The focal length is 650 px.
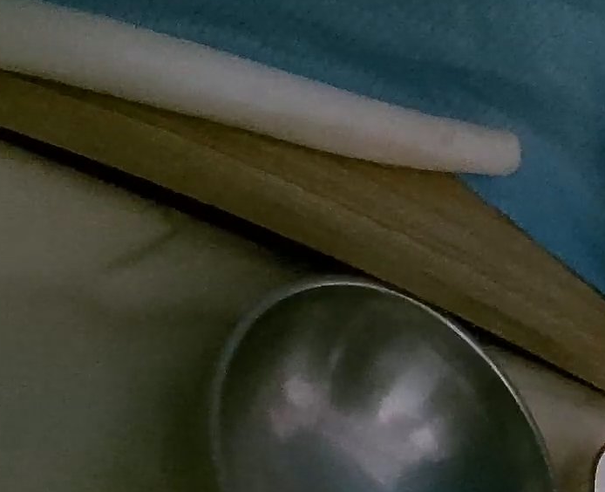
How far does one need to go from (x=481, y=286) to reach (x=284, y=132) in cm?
8.8

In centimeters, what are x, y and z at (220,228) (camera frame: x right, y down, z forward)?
(-3.0, -0.7, 24.0)

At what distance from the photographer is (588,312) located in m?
0.254

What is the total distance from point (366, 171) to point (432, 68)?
5.2cm

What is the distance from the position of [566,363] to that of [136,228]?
0.172 meters

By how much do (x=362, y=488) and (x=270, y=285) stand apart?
0.288 ft

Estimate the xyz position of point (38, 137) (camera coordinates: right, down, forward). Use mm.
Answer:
(-72, -33, 169)

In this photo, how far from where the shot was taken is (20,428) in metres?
0.161

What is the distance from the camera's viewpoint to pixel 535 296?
0.782 ft

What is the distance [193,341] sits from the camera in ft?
0.696

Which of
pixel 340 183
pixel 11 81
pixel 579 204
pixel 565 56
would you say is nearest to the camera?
pixel 11 81

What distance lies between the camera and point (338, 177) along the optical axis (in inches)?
8.22

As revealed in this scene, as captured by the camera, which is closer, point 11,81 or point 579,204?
point 11,81

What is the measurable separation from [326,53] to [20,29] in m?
0.104

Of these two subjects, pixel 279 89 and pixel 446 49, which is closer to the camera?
pixel 279 89

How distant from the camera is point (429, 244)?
21.8cm

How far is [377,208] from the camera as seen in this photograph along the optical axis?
0.696ft

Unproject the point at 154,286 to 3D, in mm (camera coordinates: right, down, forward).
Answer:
(-50, 13, 216)

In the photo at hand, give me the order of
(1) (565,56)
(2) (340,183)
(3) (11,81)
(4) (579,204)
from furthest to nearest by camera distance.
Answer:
(4) (579,204)
(1) (565,56)
(2) (340,183)
(3) (11,81)

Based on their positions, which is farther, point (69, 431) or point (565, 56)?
point (565, 56)

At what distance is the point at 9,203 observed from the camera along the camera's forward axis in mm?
185

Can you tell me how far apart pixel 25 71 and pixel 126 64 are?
1.06 inches

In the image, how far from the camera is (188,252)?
0.229 m
